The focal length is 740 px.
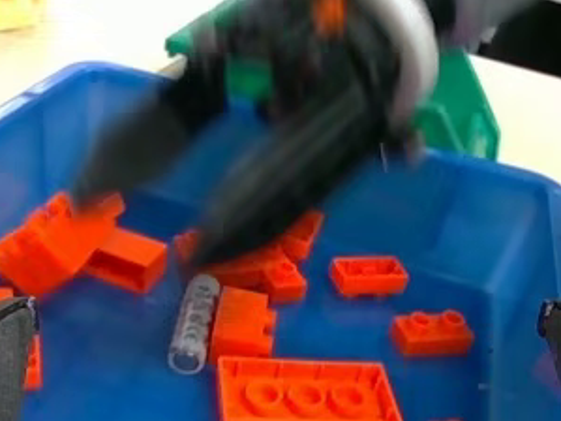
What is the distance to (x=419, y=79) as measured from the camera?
22.7 cm

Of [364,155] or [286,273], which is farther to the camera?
[286,273]

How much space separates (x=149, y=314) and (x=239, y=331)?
0.04 metres

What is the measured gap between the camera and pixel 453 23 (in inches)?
10.06

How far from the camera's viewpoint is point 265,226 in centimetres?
21.6

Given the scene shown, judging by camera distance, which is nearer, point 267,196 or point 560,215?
point 267,196

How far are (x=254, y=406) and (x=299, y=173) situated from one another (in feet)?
0.26

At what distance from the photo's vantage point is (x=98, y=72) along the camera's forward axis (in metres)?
0.34

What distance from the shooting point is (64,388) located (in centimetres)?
24.7

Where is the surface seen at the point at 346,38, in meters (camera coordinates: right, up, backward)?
(0.019, 0.050, -0.225)

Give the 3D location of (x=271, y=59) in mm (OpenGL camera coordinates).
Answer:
(-3, 48, -245)

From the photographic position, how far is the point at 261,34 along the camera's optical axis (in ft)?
0.80

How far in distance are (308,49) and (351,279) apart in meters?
0.11

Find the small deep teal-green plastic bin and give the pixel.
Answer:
(449,124)

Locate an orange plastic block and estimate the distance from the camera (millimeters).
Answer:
(242, 324), 268 millimeters

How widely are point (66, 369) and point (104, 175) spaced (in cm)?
7.3

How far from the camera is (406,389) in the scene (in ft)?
0.90

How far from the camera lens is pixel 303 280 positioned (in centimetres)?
30.3

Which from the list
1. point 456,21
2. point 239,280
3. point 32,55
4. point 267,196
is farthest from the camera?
point 32,55
